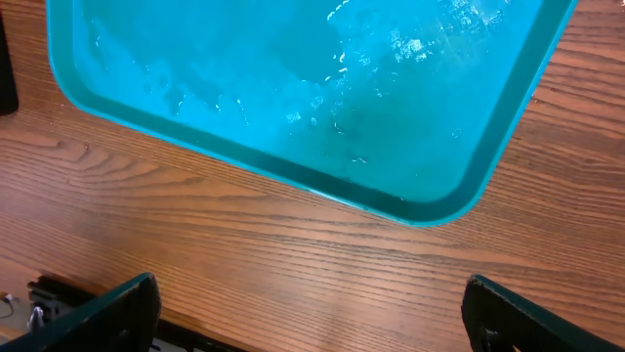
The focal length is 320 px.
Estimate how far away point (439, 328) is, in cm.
29.6
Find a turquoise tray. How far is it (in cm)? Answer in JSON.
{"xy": [356, 97], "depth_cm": 25.6}
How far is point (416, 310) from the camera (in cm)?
29.8
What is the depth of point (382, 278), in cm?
29.7
